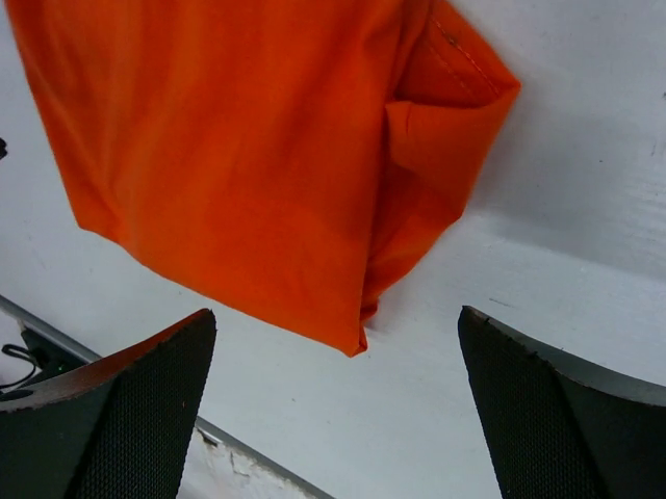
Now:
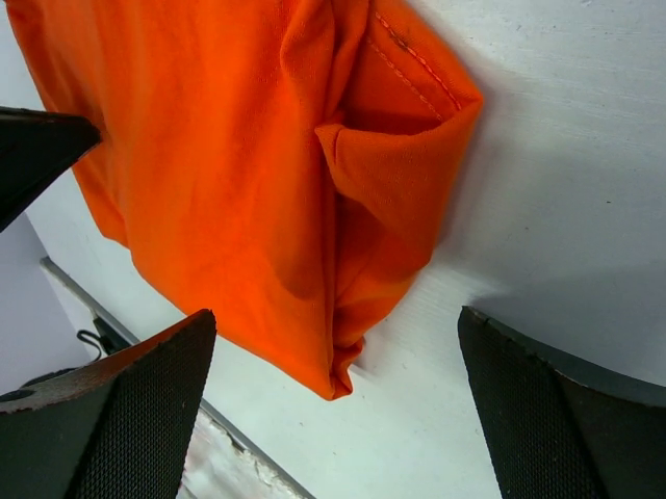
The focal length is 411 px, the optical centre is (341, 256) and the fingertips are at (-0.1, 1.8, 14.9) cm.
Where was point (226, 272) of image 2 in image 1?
[258, 244]
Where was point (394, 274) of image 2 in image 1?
[428, 229]
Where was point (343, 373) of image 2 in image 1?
[361, 332]
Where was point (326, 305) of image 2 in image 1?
[364, 263]
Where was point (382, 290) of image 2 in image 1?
[413, 245]
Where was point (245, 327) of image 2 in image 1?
[276, 294]
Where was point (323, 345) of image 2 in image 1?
[356, 302]
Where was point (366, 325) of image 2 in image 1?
[390, 283]
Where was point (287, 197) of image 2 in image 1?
[349, 165]
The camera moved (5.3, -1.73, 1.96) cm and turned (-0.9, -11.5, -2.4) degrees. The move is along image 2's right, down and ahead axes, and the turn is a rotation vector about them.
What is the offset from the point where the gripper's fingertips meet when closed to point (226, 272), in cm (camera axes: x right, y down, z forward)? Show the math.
Same point in image 1: (258, 244)
Lens distortion: small
Corrected for the turn = (258, 244) rotated by (0.9, 11.5, 2.4) degrees = (342, 236)
Disparity in x = 342 − 226 = 116 px
Pixels from centre = 342 − 341 = 1 px
Depth = (focal length × move right − pixels from centre × move ahead) / disparity = (411 × 5.3 − 1 × 1.96) / 116 = (2178.3 − 1.96) / 116 = 2176.34 / 116 = 18.8 cm
Right of the camera = (x − centre x) × depth / focal length = (226 − 341) × 18.8 / 411 = -5.3 cm
Down from the camera = (y − centre y) × depth / focal length = (272 − 256) × 18.8 / 411 = 0.7 cm
From the fingertips = (right, down, depth) − fingertips = (-5.3, 0.7, 18.8) − (-0.1, 1.8, 14.9) = (-5.2, -1.1, 3.9) cm
Would the fingertips close on that exact spot? no
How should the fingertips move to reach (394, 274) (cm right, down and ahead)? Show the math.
Same point in image 1: (428, 229)
Lens distortion: small
Corrected for the turn = (428, 229) rotated by (0.9, 11.5, 2.4) degrees = (521, 226)
Disparity in x = 521 − 394 = 127 px
Pixels from centre = 521 − 341 = 180 px
Depth = (focal length × move right − pixels from centre × move ahead) / disparity = (411 × 5.3 − 180 × 1.96) / 127 = (2178.3 − 352.8) / 127 = 1825.5 / 127 = 14.4 cm
Right of the camera = (x − centre x) × depth / focal length = (394 − 341) × 14.4 / 411 = 1.9 cm
Down from the camera = (y − centre y) × depth / focal length = (274 − 256) × 14.4 / 411 = 0.6 cm
From the fingertips = (right, down, depth) − fingertips = (1.9, 0.6, 14.4) − (-0.1, 1.8, 14.9) = (2.0, -1.2, -0.5) cm
Would the fingertips close on that exact spot? maybe
